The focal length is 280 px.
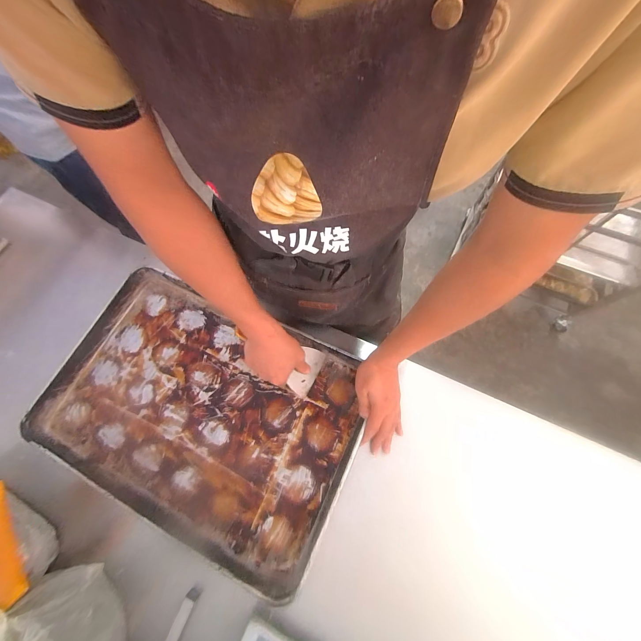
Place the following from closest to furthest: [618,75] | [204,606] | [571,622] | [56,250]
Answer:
[618,75] → [204,606] → [571,622] → [56,250]

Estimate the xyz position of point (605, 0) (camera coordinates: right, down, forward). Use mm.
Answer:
(127, -143, 123)

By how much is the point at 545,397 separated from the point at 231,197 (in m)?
1.772

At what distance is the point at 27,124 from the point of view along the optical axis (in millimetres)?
709

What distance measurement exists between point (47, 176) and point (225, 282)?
256.7cm

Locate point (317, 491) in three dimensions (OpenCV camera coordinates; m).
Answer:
(-0.006, 0.308, 0.497)

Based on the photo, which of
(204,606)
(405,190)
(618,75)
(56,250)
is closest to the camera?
(618,75)

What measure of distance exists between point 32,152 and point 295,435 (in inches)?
40.57

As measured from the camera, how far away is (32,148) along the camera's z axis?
2.460 ft

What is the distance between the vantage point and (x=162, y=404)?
0.568 metres

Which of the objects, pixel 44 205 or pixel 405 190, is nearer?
pixel 405 190

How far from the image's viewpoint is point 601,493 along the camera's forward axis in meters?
0.603

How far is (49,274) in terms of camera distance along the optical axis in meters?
1.022

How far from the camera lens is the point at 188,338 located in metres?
0.612

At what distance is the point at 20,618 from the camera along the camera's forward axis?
36.8 cm

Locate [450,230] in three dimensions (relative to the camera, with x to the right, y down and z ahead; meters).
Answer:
(0.766, -0.534, 1.627)

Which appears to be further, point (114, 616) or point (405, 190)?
point (114, 616)

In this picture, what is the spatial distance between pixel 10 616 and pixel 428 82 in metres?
0.748

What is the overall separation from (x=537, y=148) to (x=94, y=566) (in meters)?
0.803

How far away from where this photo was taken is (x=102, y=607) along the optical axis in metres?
0.425

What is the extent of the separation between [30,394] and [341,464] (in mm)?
1066

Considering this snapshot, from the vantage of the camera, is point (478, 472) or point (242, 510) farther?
point (478, 472)

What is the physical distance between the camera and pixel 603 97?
0.157m
